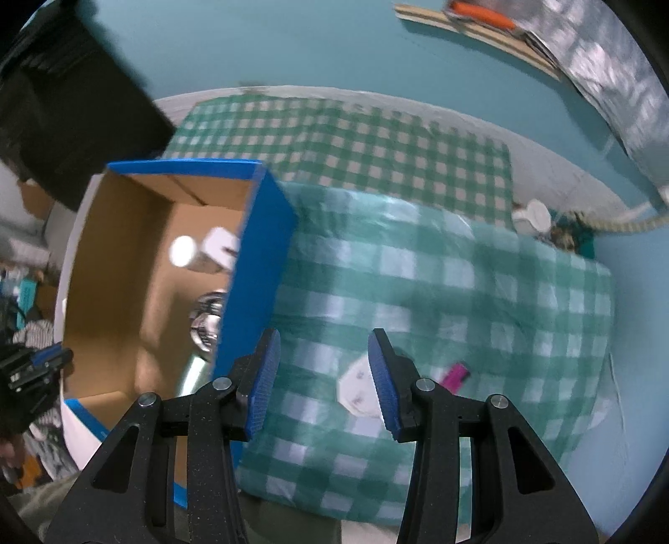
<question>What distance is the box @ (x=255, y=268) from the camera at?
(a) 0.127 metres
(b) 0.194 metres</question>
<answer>(b) 0.194 metres</answer>
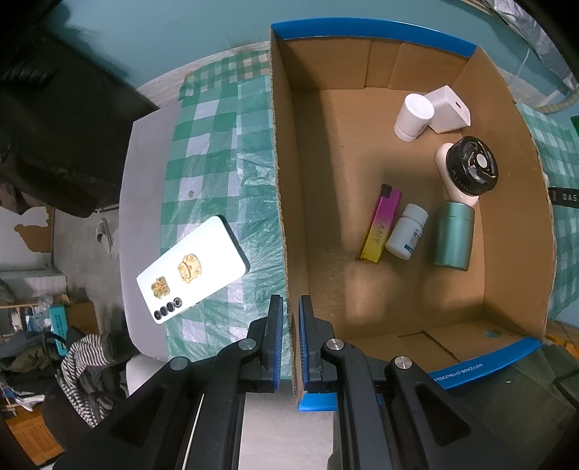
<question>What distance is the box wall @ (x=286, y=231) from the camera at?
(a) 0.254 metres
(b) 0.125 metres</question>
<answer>(b) 0.125 metres</answer>
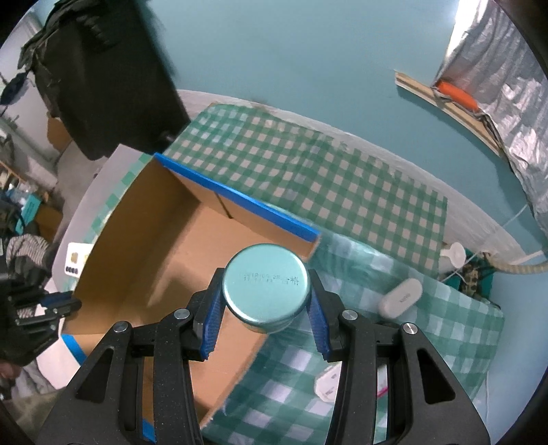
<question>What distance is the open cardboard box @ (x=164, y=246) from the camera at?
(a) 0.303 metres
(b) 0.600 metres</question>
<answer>(a) 0.303 metres</answer>
